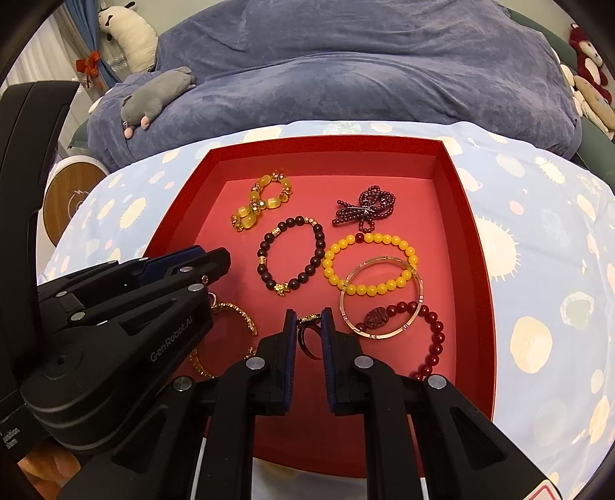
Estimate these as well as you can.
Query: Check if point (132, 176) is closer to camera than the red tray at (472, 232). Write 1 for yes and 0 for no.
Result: 0
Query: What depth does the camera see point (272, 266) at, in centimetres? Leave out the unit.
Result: 19.2
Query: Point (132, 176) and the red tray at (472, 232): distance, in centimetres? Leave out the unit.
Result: 55.8
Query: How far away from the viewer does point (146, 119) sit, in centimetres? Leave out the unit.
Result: 71.0
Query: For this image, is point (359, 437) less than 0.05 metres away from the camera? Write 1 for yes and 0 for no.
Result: 0
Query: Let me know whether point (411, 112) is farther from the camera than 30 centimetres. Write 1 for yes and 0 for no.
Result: 1
